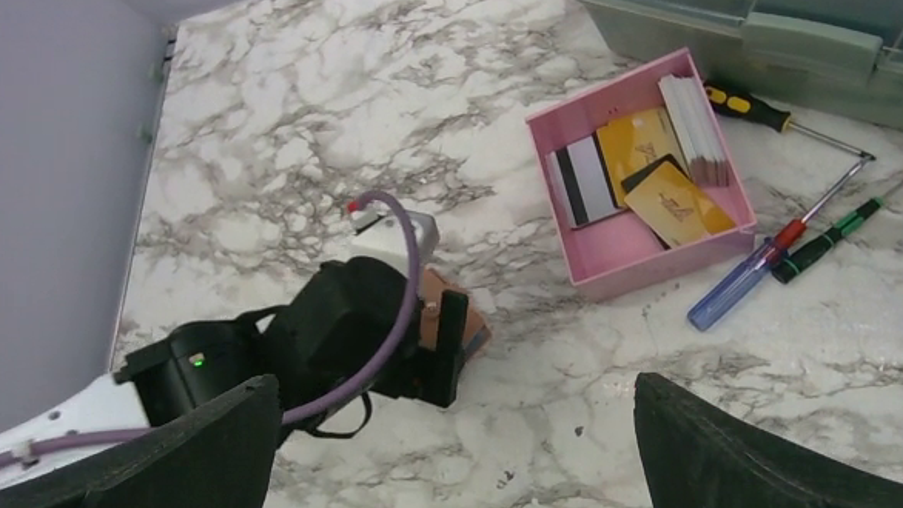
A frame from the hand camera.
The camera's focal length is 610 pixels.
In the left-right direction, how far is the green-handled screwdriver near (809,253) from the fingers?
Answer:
280 mm right or so.
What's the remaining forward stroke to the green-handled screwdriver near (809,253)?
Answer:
Roughly 271 mm ahead of the tips.
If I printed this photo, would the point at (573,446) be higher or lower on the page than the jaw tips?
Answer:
The point at (573,446) is lower in the photo.
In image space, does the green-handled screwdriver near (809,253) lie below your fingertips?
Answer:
No.
